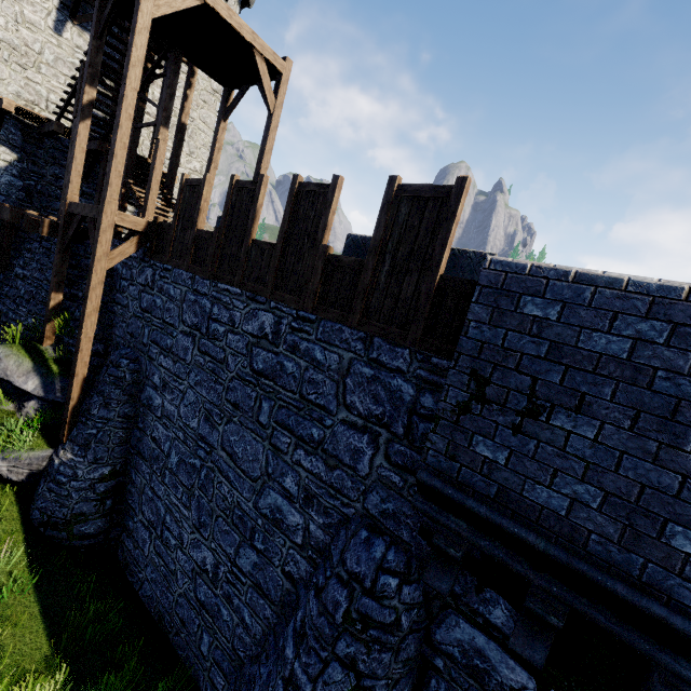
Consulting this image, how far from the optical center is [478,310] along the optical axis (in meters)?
3.70

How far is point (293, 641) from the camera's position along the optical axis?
460 cm

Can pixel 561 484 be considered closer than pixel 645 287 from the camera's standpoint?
No

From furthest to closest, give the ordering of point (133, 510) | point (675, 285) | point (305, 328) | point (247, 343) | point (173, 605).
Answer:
1. point (133, 510)
2. point (173, 605)
3. point (247, 343)
4. point (305, 328)
5. point (675, 285)

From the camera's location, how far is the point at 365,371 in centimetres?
506

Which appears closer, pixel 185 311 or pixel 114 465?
pixel 185 311

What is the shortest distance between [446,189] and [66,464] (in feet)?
34.9

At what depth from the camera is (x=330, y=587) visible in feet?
14.6

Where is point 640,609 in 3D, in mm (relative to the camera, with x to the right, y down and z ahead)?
(2350, 2101, 2750)

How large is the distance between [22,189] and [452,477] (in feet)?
62.6

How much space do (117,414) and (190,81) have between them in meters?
12.8

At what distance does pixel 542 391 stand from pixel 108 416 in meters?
9.90

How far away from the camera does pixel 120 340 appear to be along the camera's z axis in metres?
10.1

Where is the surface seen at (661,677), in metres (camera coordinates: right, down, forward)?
(2.57, 2.70, 2.81)

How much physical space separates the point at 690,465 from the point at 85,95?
46.8 feet

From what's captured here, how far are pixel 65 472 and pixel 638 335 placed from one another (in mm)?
11602

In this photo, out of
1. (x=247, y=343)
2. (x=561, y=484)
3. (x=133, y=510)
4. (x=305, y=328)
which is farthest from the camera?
(x=133, y=510)

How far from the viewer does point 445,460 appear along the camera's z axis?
382 cm

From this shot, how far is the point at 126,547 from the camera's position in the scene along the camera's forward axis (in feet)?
30.0

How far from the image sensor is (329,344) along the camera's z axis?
18.0 ft

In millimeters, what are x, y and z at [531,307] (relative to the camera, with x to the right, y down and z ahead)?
(1831, -377, 3396)

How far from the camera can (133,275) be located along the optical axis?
982 centimetres

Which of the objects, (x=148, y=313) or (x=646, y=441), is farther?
(x=148, y=313)
